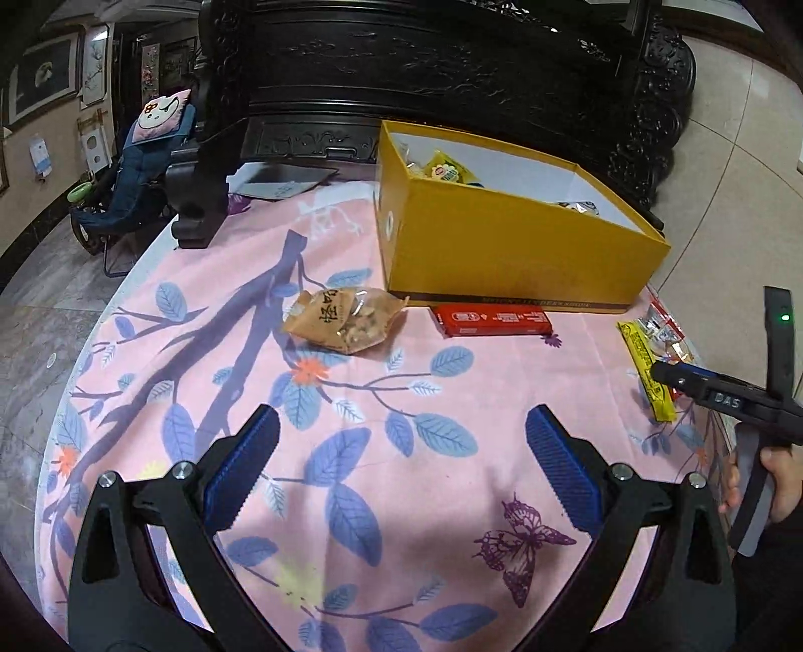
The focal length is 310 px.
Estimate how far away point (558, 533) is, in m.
0.150
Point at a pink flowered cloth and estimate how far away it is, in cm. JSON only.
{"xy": [436, 535], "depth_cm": 14.7}
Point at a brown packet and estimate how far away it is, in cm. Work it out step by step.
Position in the image: (344, 320)
Edge pixels: (332, 349), (355, 287)
Size in the image = sqrt((355 - 332)^2 + (349 - 287)^2) = 66 px
Real size ≈ 4.9 cm
Depth = focal length * real size / size in the image = 310 * 4.9 / 66 = 23.0 cm
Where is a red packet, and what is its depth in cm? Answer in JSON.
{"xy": [458, 320], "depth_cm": 25.8}
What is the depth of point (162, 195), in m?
1.090
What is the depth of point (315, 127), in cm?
37.0
